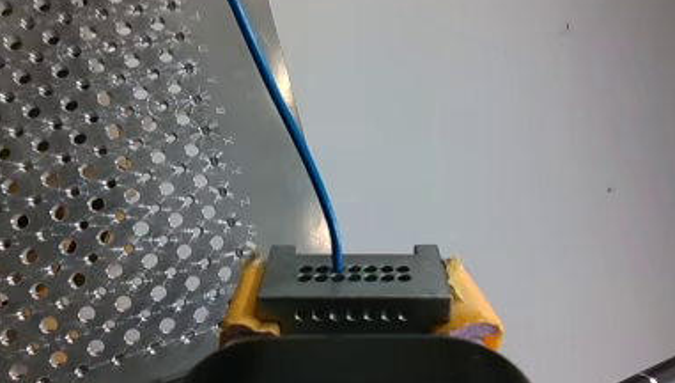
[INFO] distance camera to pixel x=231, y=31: 0.346 m
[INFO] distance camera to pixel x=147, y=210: 0.321 m
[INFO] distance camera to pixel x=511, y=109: 1.122 m
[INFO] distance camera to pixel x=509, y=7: 1.139 m
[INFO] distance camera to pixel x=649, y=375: 0.468 m
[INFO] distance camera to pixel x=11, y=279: 0.298 m
